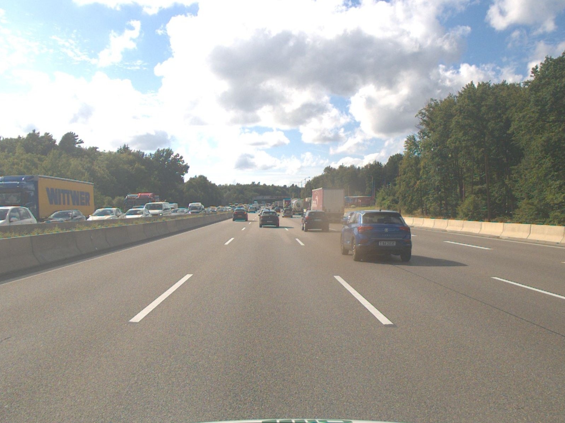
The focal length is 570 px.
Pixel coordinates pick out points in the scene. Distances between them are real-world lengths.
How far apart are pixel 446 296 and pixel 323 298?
7.11ft

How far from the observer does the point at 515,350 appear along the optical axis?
6303mm

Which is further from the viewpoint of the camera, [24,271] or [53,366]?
[24,271]

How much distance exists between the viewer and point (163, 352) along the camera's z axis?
6101 millimetres

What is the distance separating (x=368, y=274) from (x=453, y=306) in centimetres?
481

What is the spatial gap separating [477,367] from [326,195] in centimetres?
5863

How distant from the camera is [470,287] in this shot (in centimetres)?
1147

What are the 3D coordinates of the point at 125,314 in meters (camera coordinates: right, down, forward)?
(-2.31, 1.45, 8.39)

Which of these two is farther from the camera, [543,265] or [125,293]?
[543,265]

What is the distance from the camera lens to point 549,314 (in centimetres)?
863

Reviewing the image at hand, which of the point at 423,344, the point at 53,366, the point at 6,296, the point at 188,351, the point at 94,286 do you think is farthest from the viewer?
the point at 94,286

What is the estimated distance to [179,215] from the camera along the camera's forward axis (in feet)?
161

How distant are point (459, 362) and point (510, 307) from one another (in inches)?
140

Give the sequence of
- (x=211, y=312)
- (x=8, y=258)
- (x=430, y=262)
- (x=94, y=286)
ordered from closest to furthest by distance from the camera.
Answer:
1. (x=211, y=312)
2. (x=94, y=286)
3. (x=8, y=258)
4. (x=430, y=262)

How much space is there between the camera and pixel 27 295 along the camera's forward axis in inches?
402

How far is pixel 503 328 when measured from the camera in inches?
294

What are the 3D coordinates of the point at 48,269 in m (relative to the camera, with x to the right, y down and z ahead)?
(-5.93, 1.41, 14.41)

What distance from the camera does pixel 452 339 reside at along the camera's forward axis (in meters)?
6.88

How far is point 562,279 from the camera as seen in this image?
13.0m

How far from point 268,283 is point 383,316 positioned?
425 cm

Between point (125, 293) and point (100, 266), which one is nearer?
point (125, 293)

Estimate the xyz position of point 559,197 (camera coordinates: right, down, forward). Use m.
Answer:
(33.42, -1.60, 69.10)

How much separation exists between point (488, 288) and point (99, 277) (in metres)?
8.43
